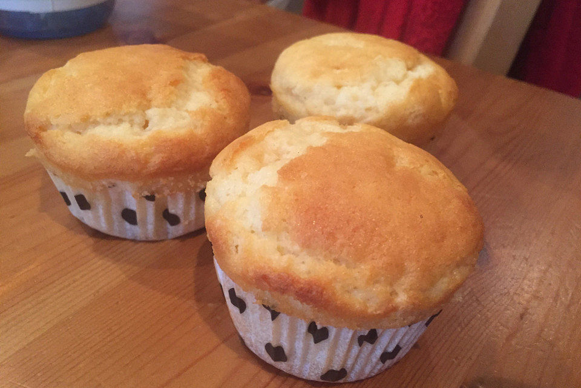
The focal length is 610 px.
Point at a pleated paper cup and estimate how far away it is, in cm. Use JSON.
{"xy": [315, 341], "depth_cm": 17.1}
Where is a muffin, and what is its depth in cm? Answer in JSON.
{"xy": [336, 243], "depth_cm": 15.9}
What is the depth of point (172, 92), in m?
0.21
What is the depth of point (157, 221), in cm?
21.7
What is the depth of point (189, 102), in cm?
21.7
